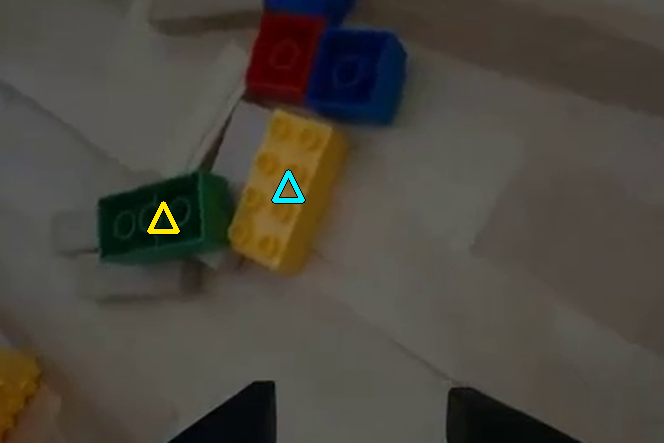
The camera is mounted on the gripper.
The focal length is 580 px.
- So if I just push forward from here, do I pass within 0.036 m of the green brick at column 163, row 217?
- no
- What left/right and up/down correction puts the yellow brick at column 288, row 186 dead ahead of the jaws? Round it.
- left by 0.02 m, up by 0.02 m
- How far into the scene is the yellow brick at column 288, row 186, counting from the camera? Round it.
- 0.25 m
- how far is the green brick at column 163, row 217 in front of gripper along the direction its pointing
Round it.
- 0.16 m
